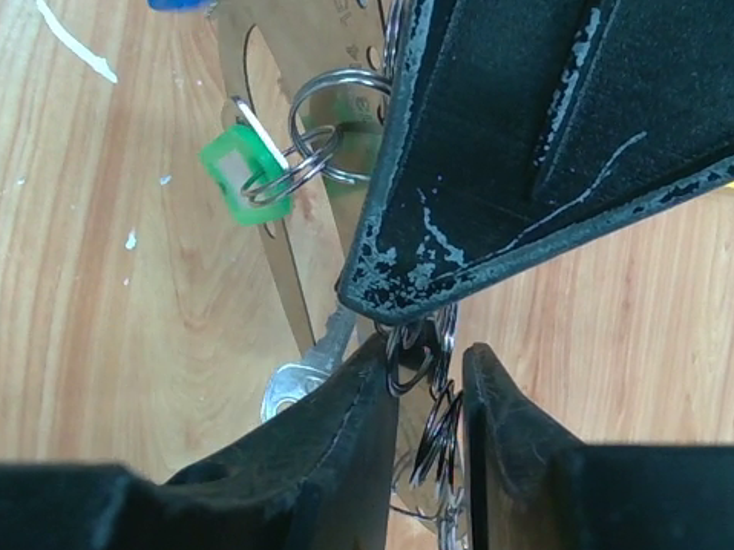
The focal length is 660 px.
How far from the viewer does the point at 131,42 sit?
0.832 feet

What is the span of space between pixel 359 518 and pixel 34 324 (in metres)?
0.19

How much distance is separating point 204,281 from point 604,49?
21.9 cm

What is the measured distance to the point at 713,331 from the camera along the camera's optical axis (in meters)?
0.47

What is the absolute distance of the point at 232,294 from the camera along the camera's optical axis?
28.3 centimetres

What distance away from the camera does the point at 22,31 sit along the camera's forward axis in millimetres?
237

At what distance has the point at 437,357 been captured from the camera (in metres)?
0.14

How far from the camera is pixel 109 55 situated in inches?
9.85

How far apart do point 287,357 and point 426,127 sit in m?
0.22

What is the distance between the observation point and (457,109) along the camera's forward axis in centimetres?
9.3

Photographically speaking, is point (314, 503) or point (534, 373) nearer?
point (314, 503)

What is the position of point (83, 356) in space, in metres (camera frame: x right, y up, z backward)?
(-0.103, -0.030, -0.258)

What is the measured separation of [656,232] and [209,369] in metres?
0.31

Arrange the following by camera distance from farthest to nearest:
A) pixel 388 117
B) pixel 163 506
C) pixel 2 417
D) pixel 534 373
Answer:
pixel 534 373 → pixel 2 417 → pixel 388 117 → pixel 163 506

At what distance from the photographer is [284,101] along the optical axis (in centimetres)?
28.2

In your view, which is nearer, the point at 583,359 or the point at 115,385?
the point at 115,385

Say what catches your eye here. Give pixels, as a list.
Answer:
- green-tagged key (239,173)

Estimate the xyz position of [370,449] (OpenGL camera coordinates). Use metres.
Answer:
(0.001, -0.029, -0.110)
